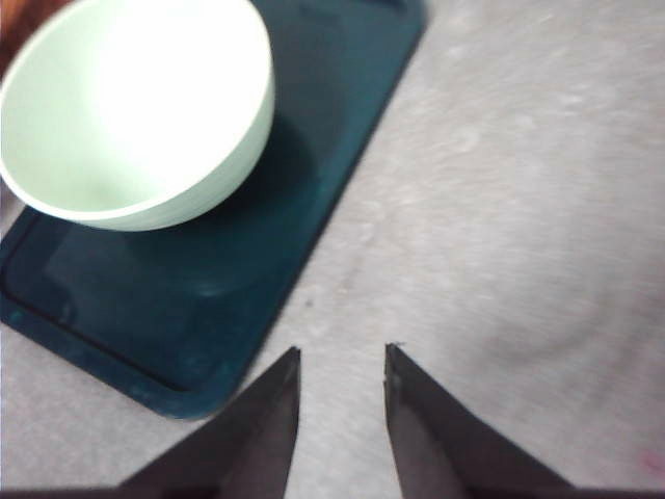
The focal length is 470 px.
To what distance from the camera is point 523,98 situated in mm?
249

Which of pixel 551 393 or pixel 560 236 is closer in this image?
pixel 551 393

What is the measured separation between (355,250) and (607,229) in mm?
117

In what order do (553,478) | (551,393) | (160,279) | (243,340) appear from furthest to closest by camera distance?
(160,279) → (243,340) → (551,393) → (553,478)

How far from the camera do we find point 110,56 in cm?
24.9

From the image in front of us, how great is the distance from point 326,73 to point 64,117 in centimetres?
14.0

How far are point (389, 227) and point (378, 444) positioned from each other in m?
0.101

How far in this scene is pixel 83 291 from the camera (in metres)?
0.246

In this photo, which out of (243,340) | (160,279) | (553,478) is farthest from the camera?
(160,279)

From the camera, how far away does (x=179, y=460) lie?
7.3 cm

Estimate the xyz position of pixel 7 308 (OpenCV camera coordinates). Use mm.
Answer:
(-174, 31, 245)

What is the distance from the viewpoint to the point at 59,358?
238 mm

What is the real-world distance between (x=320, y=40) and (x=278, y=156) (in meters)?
0.079

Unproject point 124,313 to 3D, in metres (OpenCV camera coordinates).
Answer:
(-0.109, 0.033, 0.238)

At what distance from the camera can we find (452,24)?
0.272m

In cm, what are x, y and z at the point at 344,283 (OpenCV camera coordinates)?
(0.1, 1.7, 22.9)

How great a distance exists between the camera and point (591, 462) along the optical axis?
0.617 feet

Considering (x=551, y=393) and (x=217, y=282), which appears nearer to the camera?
(x=551, y=393)

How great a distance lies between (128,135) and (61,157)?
38 mm

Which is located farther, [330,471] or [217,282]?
[217,282]

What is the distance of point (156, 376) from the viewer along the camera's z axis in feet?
0.732

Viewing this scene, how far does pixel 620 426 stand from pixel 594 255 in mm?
73

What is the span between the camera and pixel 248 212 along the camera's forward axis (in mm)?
247
